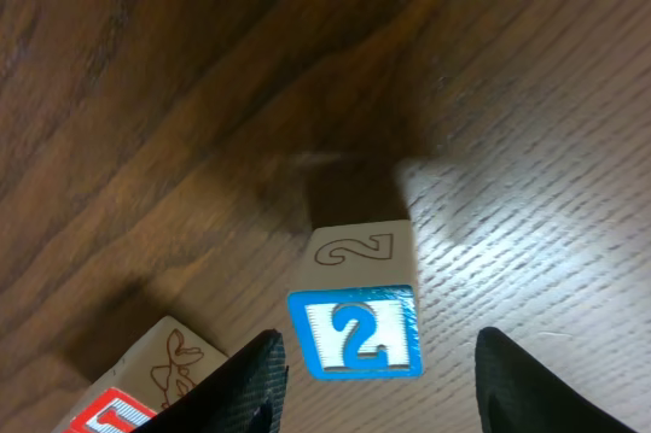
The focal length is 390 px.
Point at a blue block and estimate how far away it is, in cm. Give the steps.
Position in the image: (353, 321)
Edge pixels: (298, 338), (417, 330)
Span in pixels = √((417 − 298)² + (338 − 330)²) = 119 px
Actual span ≈ 2.9 cm
Distance from the camera = focal length × actual span / span in pixels = 390 × 2.9 / 119 = 9.5 cm
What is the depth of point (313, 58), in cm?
9.5
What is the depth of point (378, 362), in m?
0.095
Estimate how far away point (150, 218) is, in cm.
12.0
